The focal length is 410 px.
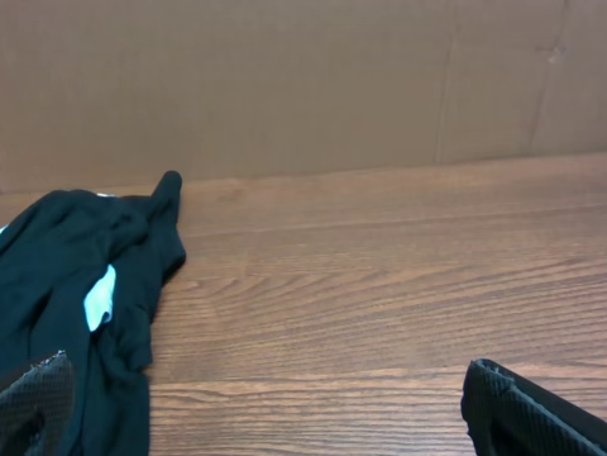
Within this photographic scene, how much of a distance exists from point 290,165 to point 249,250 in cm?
21.1

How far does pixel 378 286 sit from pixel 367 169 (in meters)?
0.279

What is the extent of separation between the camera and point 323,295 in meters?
0.377

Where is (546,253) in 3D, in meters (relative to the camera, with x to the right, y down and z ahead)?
(0.238, 0.025, 0.421)

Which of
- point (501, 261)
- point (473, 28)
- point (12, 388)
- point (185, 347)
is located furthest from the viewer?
point (473, 28)

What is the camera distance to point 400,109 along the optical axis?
58.6 cm

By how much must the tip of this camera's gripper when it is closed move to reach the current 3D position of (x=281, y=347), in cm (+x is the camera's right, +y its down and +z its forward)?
(-0.9, 6.0, 22.9)

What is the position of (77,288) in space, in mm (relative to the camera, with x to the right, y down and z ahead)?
(-177, 47, 308)

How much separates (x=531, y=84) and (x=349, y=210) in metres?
0.319

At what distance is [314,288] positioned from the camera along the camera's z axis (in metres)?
0.386

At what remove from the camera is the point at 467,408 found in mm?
98

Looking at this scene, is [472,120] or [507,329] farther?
[472,120]

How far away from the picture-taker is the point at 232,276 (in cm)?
40.5

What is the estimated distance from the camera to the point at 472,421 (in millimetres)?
95

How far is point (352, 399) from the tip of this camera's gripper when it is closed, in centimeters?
20.9

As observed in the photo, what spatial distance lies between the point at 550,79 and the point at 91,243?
0.616 m

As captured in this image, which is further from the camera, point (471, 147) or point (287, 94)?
point (471, 147)

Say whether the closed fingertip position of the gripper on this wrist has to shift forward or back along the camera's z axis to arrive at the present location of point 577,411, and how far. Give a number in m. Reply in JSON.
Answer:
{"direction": "back", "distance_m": 0.023}

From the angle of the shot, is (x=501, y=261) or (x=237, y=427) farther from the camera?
(x=501, y=261)

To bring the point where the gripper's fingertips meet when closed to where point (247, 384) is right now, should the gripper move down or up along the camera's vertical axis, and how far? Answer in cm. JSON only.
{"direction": "down", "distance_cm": 7.9}

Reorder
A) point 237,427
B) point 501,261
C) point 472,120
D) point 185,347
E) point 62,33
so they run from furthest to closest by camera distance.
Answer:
point 472,120, point 62,33, point 501,261, point 185,347, point 237,427

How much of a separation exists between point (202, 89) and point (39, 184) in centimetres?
30.2

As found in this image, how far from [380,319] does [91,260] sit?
249 mm

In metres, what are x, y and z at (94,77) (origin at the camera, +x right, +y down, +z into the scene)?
(-0.281, -0.201, 0.528)

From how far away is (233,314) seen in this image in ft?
1.173

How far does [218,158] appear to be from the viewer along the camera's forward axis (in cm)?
60.3

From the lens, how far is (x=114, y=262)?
35.6 centimetres
